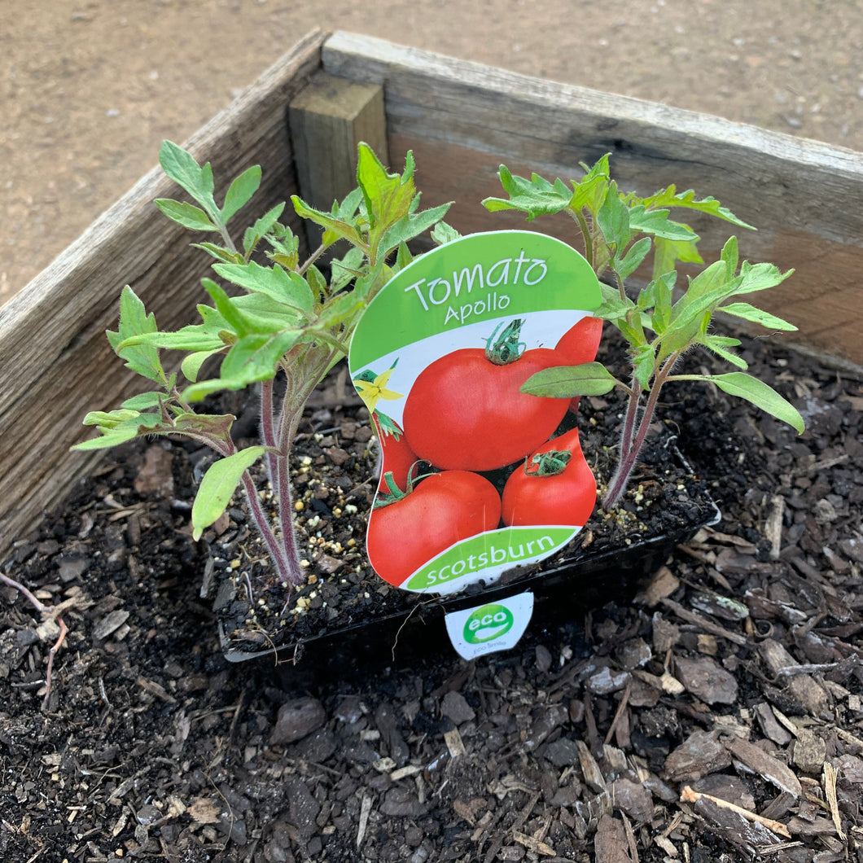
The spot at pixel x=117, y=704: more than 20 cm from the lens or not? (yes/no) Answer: Yes.
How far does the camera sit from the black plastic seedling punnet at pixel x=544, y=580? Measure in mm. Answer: ~358 mm.
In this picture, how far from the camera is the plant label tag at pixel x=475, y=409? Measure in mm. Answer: ~316 mm.
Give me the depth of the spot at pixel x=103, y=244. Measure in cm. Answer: ~37.3 cm.
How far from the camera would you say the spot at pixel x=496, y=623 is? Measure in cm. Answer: ~36.1 cm.
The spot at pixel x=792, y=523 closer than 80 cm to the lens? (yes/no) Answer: Yes.
